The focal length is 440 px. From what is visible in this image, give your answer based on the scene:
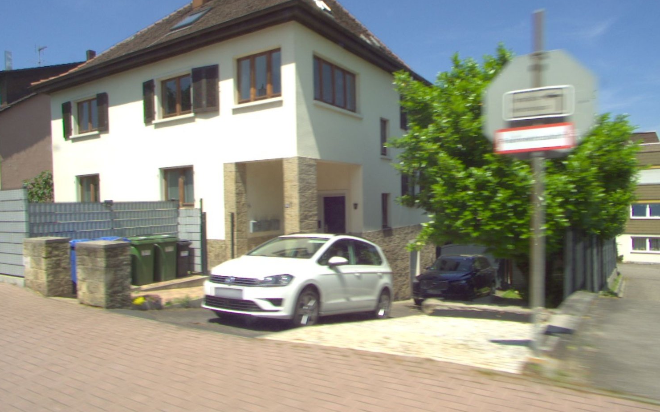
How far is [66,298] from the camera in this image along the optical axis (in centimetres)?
769

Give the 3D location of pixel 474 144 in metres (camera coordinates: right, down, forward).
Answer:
(2.92, -1.19, 8.90)

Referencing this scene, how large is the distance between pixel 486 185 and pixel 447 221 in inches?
39.2

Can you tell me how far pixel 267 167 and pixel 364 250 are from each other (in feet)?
18.9

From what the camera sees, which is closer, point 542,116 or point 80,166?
point 542,116

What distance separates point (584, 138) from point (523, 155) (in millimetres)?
494

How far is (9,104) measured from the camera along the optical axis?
21.8 meters

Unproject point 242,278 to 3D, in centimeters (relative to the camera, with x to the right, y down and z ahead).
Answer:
(-126, 102, 631)

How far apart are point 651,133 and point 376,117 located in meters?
38.8

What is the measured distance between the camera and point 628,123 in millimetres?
10370

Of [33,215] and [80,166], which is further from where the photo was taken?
[80,166]

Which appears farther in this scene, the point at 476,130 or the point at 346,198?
the point at 346,198

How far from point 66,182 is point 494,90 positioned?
17.5 m

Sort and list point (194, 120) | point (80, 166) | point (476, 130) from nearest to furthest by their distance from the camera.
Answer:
point (476, 130) → point (194, 120) → point (80, 166)

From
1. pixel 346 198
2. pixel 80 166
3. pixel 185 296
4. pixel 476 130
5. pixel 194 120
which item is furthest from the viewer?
pixel 80 166

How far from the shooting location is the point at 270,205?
44.5ft

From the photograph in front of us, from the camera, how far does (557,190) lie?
26.6 feet

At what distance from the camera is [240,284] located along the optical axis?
245 inches

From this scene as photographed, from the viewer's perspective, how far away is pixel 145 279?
10.1m

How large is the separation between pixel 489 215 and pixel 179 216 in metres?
7.85

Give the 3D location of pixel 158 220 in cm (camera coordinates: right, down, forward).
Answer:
(-444, 38, 1124)

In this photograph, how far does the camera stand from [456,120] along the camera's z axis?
898cm

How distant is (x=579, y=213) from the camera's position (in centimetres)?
811
